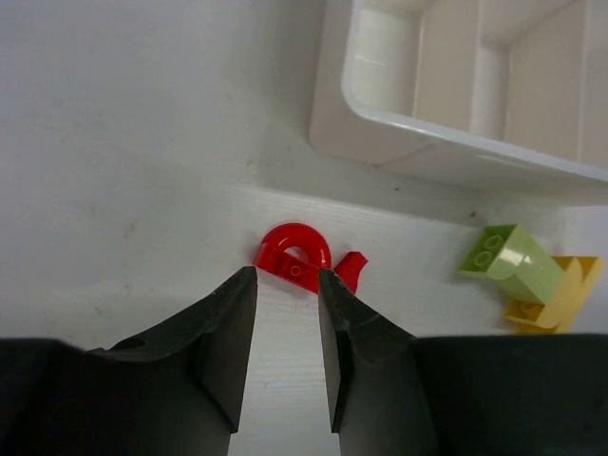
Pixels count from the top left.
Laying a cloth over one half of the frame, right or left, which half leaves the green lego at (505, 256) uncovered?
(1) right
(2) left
2
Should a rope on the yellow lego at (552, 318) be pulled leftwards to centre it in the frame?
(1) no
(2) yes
2
